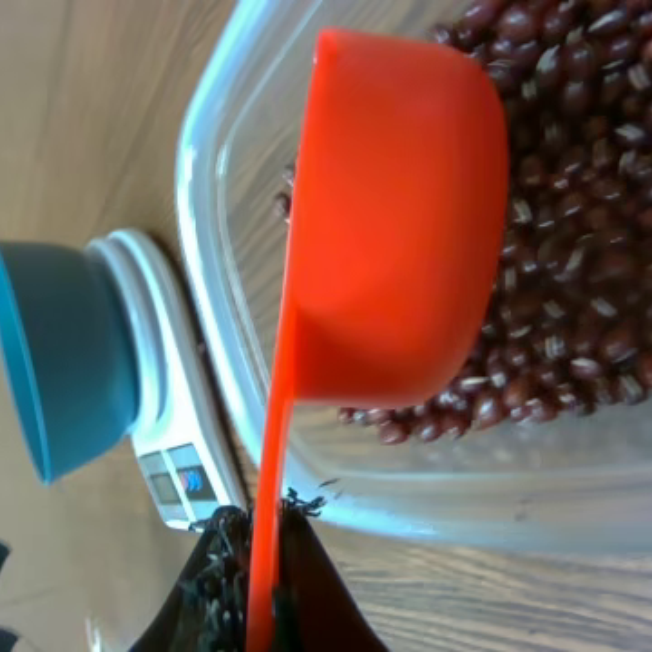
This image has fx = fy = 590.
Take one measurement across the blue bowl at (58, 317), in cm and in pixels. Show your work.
Real span ≈ 13.8 cm
Opposite edges: (41, 243), (93, 458)
Apparent span = √((93 - 41)² + (458 - 243)²) = 221 px
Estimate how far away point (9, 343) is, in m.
0.460
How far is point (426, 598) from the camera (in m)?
0.230
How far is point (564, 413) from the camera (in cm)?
12.6
